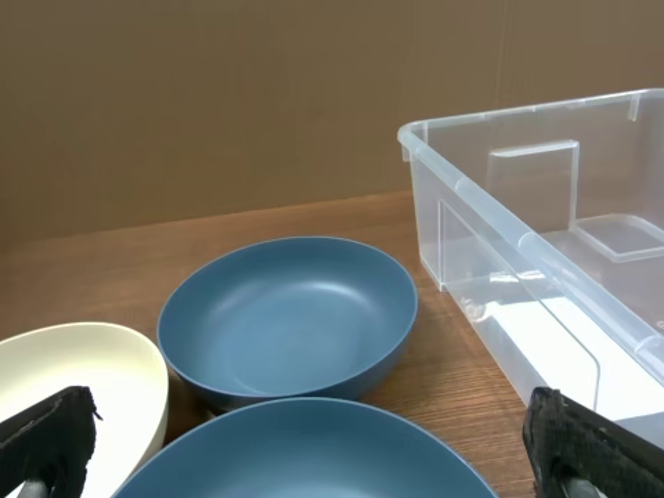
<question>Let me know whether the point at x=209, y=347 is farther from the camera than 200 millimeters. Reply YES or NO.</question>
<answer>YES</answer>
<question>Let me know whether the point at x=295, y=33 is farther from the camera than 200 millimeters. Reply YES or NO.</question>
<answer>YES</answer>
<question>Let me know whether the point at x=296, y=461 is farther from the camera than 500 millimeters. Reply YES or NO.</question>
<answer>NO</answer>
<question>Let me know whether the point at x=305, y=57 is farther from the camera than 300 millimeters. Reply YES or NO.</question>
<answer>YES</answer>
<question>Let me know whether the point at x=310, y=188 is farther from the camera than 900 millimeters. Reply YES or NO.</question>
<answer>NO</answer>
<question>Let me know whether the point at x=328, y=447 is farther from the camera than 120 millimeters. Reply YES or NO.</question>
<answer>YES</answer>
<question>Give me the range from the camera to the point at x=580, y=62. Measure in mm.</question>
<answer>565</answer>
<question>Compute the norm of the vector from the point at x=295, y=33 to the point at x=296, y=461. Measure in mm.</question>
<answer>446</answer>
